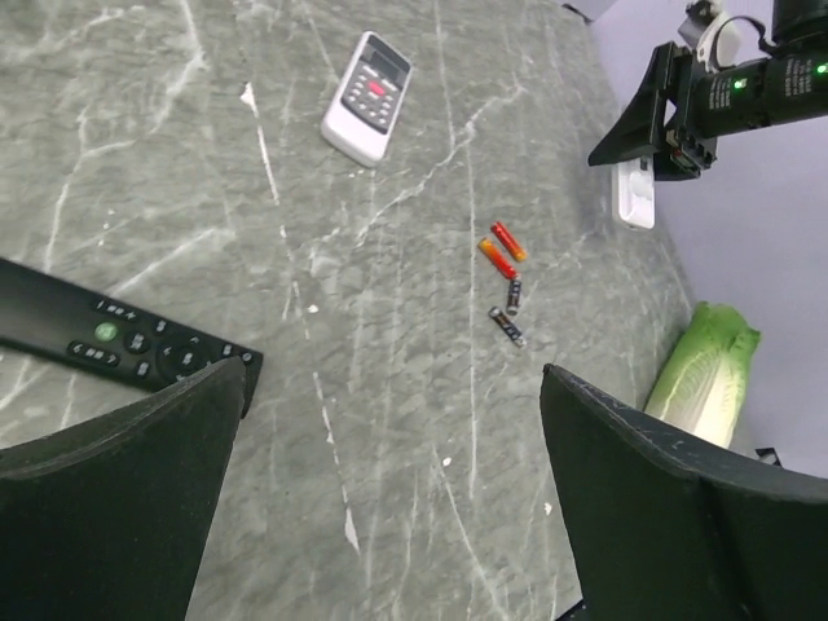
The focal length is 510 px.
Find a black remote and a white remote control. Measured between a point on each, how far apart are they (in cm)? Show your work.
Black remote: pixel (56, 320), depth ≈ 23.6 cm
White remote control: pixel (360, 117), depth ≈ 39.8 cm
Gap across the image ≈ 20.3 cm
Depth gap = 39.8 − 23.6 = 16.2 cm
Total distance = √(gap across the image² + depth gap²) = √(20.3² + 16.2²) = 26.0 cm
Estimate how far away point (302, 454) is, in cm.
29.9
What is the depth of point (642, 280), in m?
0.623
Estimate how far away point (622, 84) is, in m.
0.799
